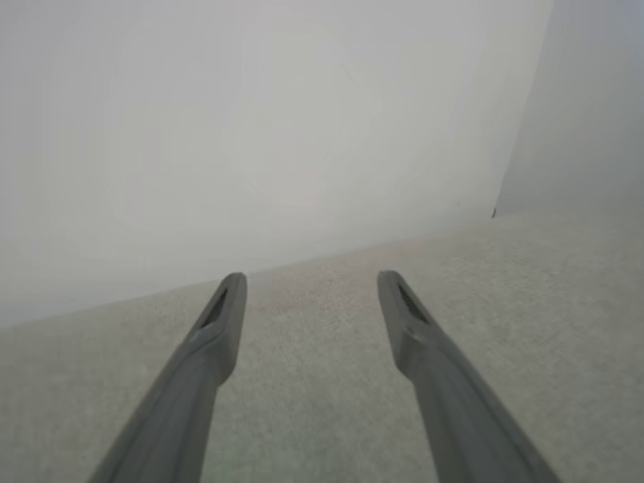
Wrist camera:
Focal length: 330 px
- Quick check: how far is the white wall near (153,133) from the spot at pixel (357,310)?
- Approximately 10.7 inches.
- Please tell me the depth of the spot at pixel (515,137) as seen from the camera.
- Close to 23.5 inches.
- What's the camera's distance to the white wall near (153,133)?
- That's 13.1 inches.
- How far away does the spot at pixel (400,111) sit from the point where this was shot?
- 18.1 inches from the camera.
